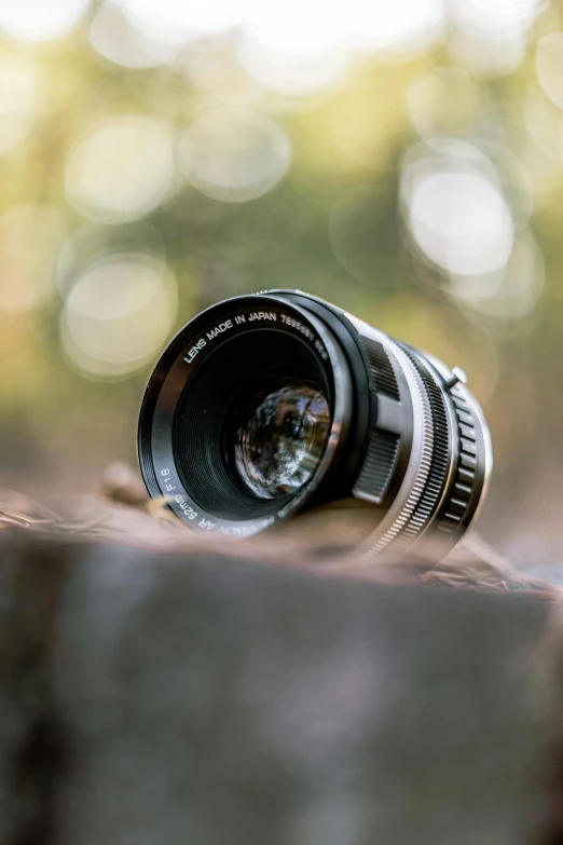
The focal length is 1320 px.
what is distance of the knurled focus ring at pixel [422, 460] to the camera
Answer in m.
0.307 m
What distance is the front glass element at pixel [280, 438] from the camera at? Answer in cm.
33.2 cm
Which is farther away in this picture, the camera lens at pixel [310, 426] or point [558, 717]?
The camera lens at pixel [310, 426]
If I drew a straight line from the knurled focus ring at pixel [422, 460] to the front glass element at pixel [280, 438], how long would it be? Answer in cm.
4.2 cm
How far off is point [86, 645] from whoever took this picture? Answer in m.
0.238 m
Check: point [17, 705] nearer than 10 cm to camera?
No
